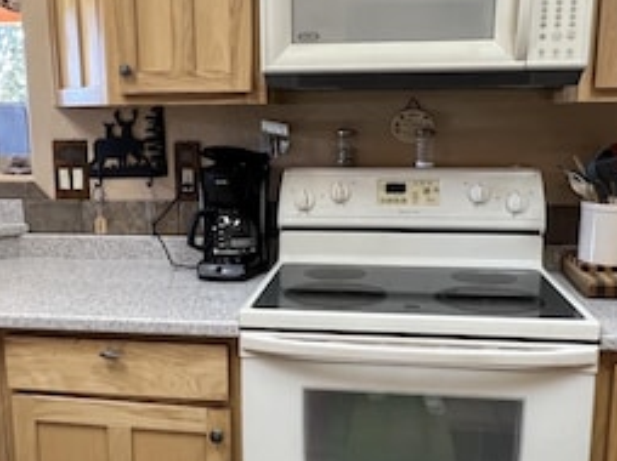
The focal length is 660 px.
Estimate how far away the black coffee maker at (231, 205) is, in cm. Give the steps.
Opposite edges: (231, 146), (231, 281)
Real size: about 37.0 cm
Size in pixels = 281 - 146 = 135 px
Distance from the camera = focal length * real size / size in pixels = 660 * 37.0 / 135 = 180.9 cm
